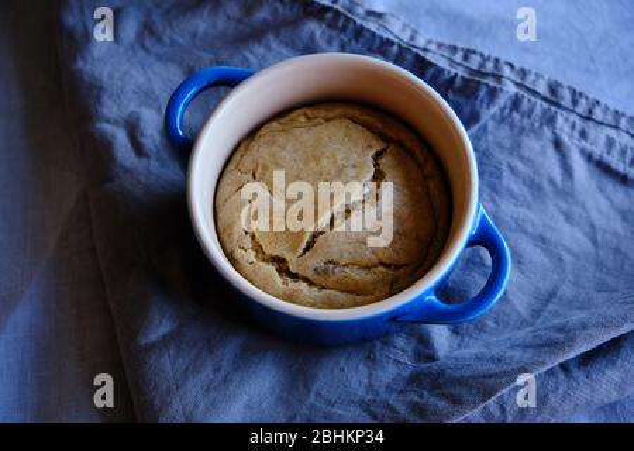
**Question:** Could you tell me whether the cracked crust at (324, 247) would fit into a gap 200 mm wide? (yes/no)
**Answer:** yes

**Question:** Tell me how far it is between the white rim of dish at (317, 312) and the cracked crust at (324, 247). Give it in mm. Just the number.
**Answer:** 30

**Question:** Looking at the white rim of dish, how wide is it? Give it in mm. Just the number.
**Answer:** 98

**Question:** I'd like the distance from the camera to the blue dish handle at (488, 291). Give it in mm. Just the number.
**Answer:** 415

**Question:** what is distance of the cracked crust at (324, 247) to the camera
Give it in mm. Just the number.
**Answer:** 423

